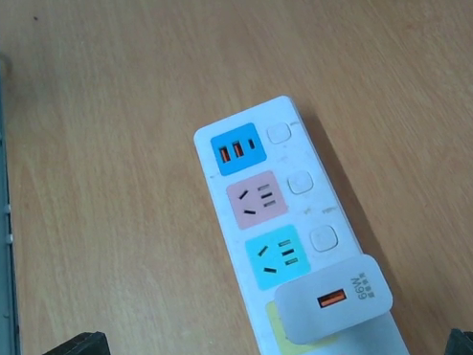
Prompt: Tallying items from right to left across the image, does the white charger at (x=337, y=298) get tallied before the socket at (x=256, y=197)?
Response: yes

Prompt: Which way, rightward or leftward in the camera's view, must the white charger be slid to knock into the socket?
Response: leftward

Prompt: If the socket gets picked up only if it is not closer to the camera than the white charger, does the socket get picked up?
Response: yes

